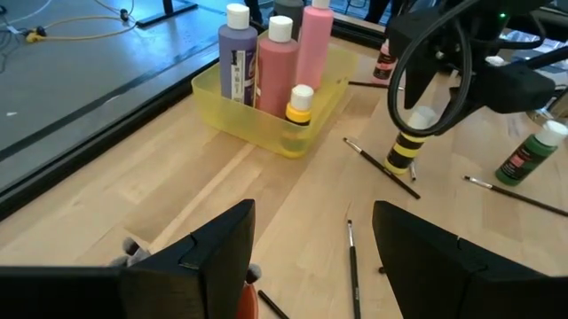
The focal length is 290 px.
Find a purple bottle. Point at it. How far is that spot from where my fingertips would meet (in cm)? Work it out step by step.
Where the fingertips would meet: pixel (313, 212), depth ≈ 11.0 cm
Purple bottle: pixel (237, 34), depth ≈ 35.2 cm
Forward = object depth - fingertip depth = 35.2 - 11.0 = 24.2 cm
Right of the fingertips ≈ -7.1 cm
Down from the fingertips ≈ -17.7 cm
Distance = sqrt(forward^2 + right^2 + down^2) = sqrt(24.2^2 + (-7.1)^2 + (-17.7)^2) = 30.8 cm
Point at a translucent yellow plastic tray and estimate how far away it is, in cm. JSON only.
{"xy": [287, 138], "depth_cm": 37.9}
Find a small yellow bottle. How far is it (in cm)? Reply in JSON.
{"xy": [403, 153], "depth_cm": 38.4}
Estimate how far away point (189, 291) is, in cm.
5.3
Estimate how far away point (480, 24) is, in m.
0.27
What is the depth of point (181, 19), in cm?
275.6
